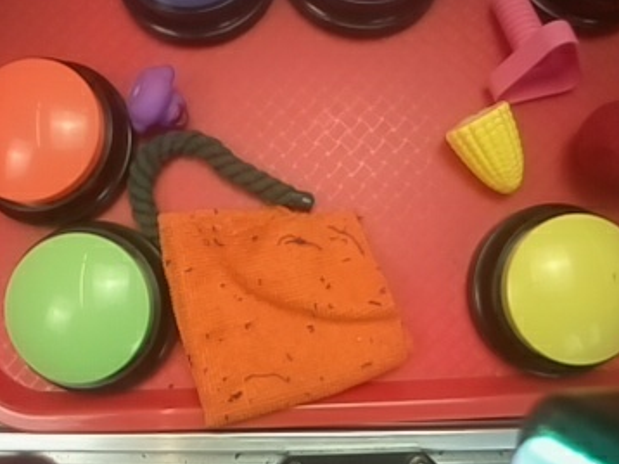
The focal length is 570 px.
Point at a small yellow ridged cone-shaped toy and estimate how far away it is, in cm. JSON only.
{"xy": [490, 146], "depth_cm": 27.7}
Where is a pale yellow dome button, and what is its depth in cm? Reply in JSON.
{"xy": [576, 288], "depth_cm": 26.2}
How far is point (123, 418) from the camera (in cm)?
28.1
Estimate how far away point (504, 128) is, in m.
0.278
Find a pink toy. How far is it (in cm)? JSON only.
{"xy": [536, 49], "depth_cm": 26.6}
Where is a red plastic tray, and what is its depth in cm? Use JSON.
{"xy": [348, 120], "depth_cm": 30.0}
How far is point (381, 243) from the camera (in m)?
0.297
